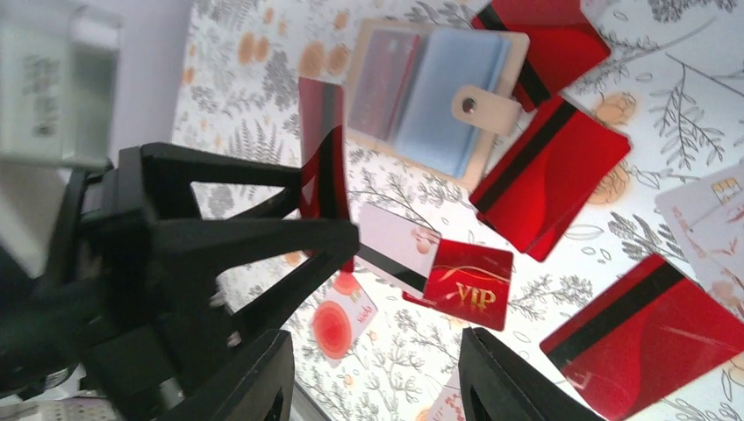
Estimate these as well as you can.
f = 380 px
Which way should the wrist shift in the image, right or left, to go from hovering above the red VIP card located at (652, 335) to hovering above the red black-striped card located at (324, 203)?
left
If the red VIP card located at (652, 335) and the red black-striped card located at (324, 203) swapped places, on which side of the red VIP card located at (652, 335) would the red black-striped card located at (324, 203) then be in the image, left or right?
right
